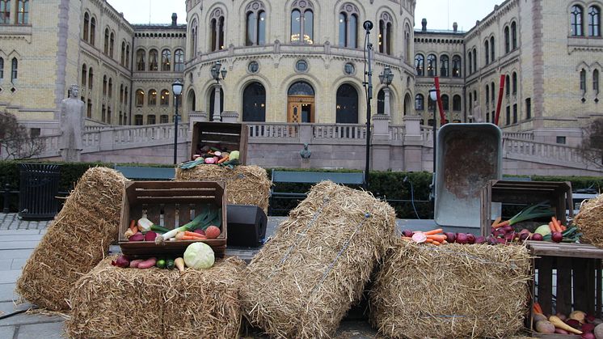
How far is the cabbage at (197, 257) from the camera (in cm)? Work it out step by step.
Edges: (182, 256), (215, 256)
Real span ≈ 32.1 cm
Apparent span = 215 - 182 = 33 px
Focal length ≈ 440 px
Depth = focal length * real span / apparent span = 440 * 32.1 / 33 = 428.0 cm
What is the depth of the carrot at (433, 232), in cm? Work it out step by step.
Edges: (423, 233), (443, 230)
Real span ≈ 22.1 cm
Apparent span = sqrt((443 - 423)^2 + (233 - 230)^2) = 20 px
Depth = focal length * real span / apparent span = 440 * 22.1 / 20 = 486.2 cm
